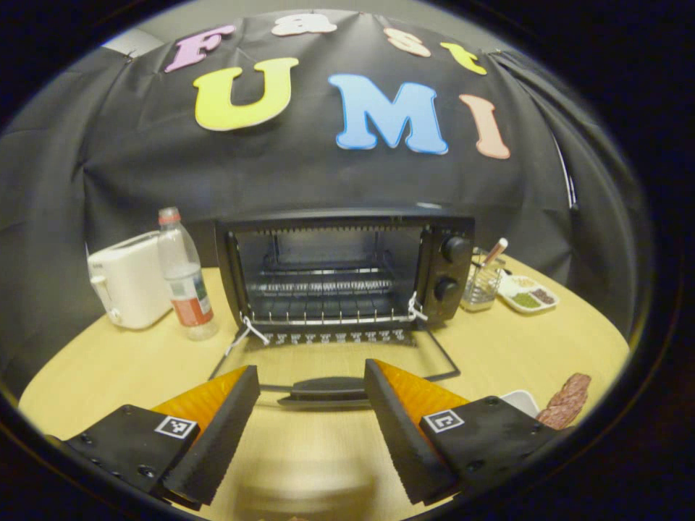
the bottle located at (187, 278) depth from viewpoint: 0.273 meters.
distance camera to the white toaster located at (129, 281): 0.271 meters.
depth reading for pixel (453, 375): 0.249 meters.
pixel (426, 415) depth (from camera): 0.077 meters.
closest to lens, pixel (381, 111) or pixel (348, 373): Pixel (348, 373).
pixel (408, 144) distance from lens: 0.591 meters.
